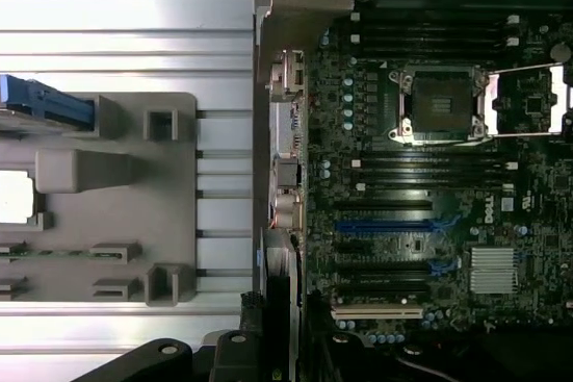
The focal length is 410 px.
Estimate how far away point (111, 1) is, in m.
0.404
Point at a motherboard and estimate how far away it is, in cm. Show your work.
Location: (442, 119)
Endpoints: (440, 330), (447, 13)
Size in pixels = sqrt((447 - 440)^2 + (330 - 13)^2) = 317 px
Real size: about 30.6 cm
Depth = focal length * real size / size in pixels = 410 * 30.6 / 317 = 39.6 cm
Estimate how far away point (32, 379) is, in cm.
41.8
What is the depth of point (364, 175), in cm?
39.0
